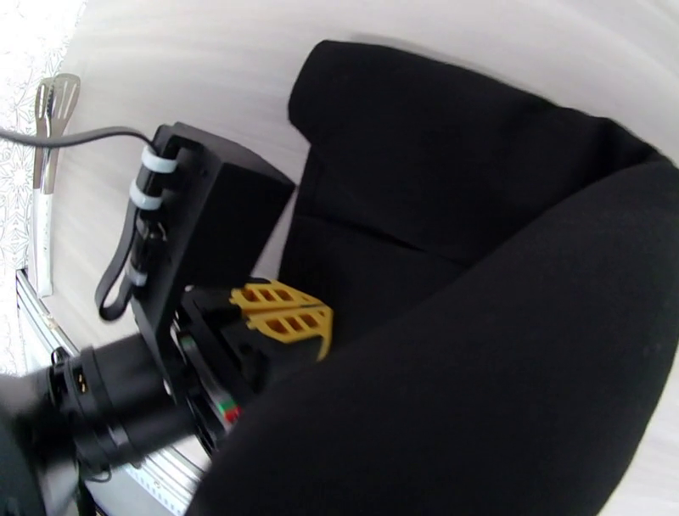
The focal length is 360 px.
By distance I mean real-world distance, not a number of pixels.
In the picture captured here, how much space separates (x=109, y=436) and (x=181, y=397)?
3.9cm

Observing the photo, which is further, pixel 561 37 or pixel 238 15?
pixel 238 15

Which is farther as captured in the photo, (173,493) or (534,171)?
(173,493)

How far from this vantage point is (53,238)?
33.9 cm

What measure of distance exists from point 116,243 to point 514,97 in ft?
1.074

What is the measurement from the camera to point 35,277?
349 mm

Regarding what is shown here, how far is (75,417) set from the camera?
10.1 cm

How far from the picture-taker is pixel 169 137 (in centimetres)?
9.4

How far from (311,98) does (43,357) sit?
1.871 feet

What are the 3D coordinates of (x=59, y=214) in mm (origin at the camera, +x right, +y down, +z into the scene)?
(-335, -57, 325)

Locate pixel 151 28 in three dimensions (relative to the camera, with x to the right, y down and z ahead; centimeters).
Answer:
(-17.2, -21.6, 23.9)

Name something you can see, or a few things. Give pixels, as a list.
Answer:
- black garment [475,356]

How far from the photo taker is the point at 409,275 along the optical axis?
186mm

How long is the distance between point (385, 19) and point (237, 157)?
147 millimetres

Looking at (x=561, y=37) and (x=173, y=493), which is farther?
(x=173, y=493)

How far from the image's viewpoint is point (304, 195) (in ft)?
0.669

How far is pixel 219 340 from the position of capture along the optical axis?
0.145 metres

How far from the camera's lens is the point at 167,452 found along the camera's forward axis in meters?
0.307
